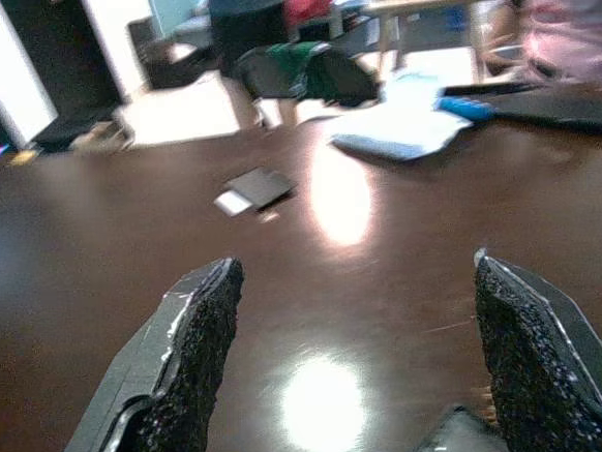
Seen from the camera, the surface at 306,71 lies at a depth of 90 cm.
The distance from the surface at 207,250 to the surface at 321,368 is 18 cm.
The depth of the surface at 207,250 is 42 cm.
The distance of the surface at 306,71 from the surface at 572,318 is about 90 cm.
